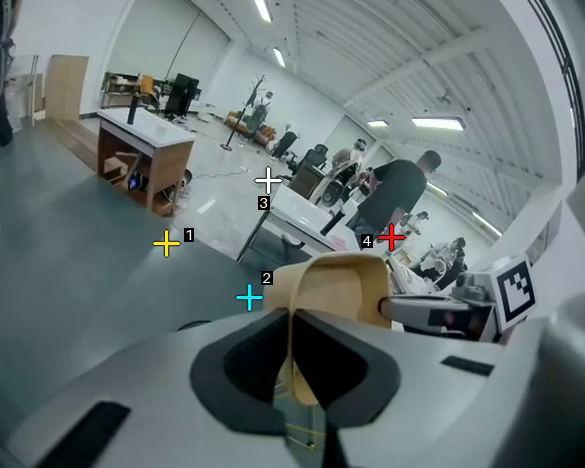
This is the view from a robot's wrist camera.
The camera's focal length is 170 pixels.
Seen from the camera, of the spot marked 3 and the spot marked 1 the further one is the spot marked 3.
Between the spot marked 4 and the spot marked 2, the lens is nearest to the spot marked 2.
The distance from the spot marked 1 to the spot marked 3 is 2.70 metres.
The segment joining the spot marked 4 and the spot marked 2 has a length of 3.93 metres.
